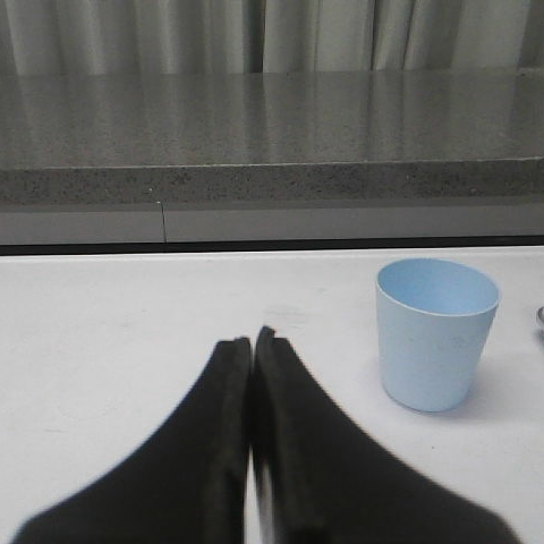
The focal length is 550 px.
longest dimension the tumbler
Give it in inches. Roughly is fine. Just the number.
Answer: 4
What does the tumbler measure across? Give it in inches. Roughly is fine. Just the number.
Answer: 3
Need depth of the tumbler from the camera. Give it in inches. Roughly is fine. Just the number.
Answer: 13
